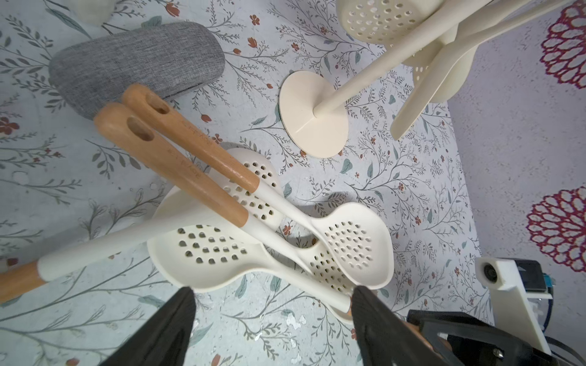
Is the spot at (x=179, y=48) in front of the spot at (x=179, y=330), as seen from the camera? Answer yes or no.
no
Which lies at a shorter distance from the camera: the spot at (x=445, y=51) or the spot at (x=435, y=252)?
the spot at (x=445, y=51)
Compute the depth of the spot at (x=36, y=122) in camera coordinates. In cm, please.
17.7 cm
Say how far the spot at (x=173, y=50) is from the spot at (x=445, y=51). In cm, please.
27.2 cm
Where along the depth axis is the spot at (x=186, y=248), counting from the camera? In cm, please.
20.1 cm
What's the range from the camera to the spot at (x=173, y=50)? In cm, please.
21.1 cm
Using depth, how far is the spot at (x=179, y=330) from the spot at (x=179, y=48)? In cm, please.
23.8 cm
